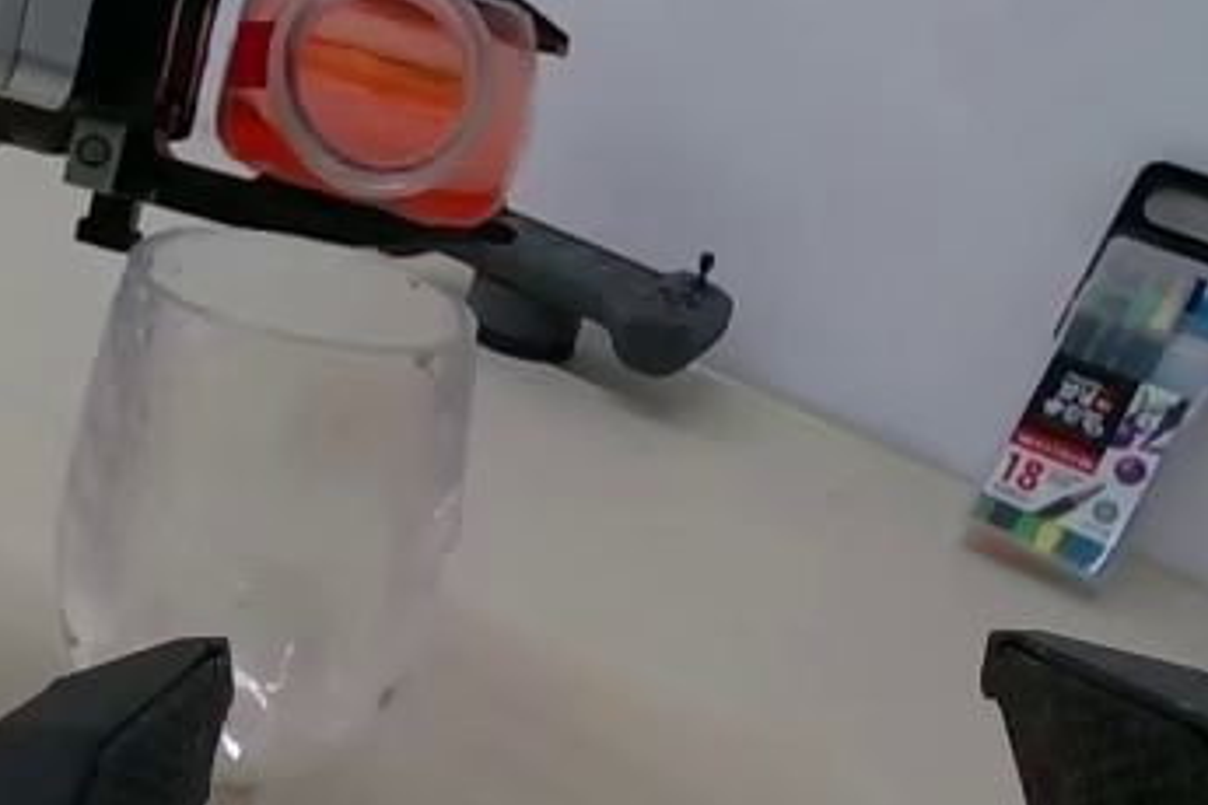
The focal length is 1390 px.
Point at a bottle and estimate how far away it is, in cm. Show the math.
Location: (376, 82)
Edge pixels: (237, 38), (525, 125)
Size in the image = √((525 − 237)² + (125 − 38)²) = 301 px
Real size ≈ 5.5 cm
Distance from the camera = focal length × real size ÷ size in the image = 1390 × 5.5 ÷ 301 = 25.4 cm
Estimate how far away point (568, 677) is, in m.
0.464
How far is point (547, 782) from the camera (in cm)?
40.8
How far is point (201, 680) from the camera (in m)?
0.097
